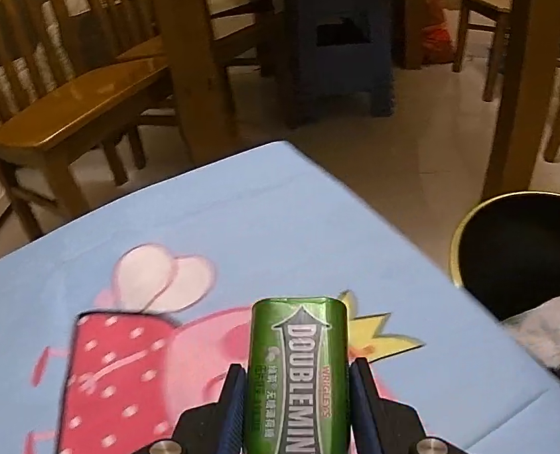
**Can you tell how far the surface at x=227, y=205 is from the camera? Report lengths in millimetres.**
349

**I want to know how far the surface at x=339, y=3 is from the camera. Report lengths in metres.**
1.231

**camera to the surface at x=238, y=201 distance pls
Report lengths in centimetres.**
35.1

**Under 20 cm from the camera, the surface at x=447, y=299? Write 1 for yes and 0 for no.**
0

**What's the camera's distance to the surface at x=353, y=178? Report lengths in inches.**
46.9

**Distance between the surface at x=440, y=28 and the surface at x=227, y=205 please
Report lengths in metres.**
2.056

